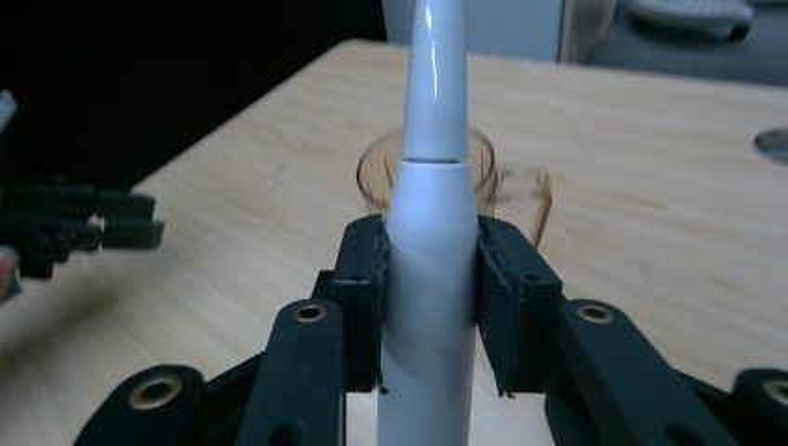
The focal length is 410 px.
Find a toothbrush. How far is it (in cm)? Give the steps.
Position in the image: (430, 222)
Edge pixels: (387, 221), (476, 225)
Size in pixels = √((476 - 387)² + (225 - 221)²) = 89 px
Physical size ≈ 2.0 cm
Distance from the camera = focal length · physical size / size in pixels = 410 · 2.0 / 89 = 9.2 cm
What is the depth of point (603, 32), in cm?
164.4
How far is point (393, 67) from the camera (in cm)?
54.0
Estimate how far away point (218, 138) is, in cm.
49.9
